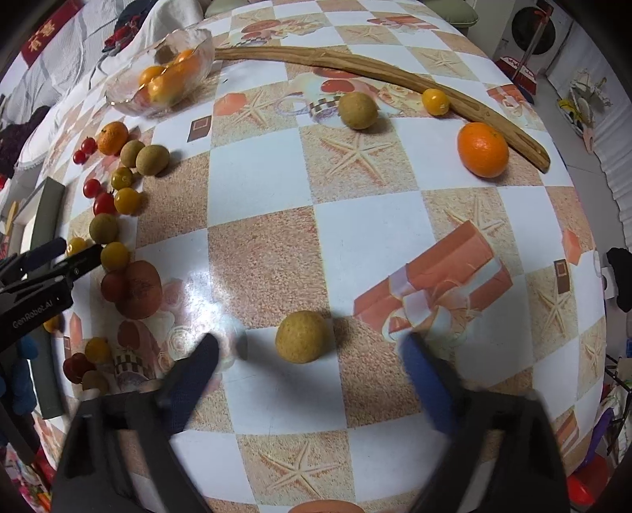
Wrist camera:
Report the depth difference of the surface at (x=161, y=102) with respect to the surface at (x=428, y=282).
0.027 meters

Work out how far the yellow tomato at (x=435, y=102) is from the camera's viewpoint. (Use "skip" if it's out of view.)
0.127 meters

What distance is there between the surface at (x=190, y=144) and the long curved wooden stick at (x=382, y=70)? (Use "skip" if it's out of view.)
0.168 meters

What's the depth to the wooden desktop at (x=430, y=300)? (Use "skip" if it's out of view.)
skip

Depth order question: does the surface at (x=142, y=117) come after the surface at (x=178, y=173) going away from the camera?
yep

